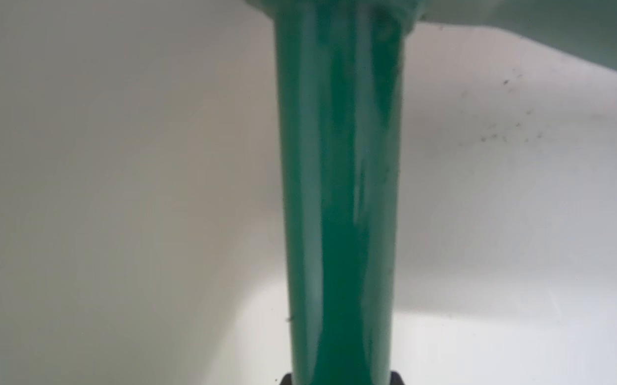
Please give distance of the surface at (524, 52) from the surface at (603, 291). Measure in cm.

~6.7 centimetres

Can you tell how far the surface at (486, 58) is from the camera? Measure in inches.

The camera is 3.2 inches from the surface at (486, 58).

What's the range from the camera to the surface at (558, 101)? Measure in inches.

It's about 3.2 inches away.

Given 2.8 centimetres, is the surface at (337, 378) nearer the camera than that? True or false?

False

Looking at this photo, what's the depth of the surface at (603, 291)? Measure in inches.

The surface at (603, 291) sits about 3.5 inches away.

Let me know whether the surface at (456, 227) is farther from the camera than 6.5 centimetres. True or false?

True

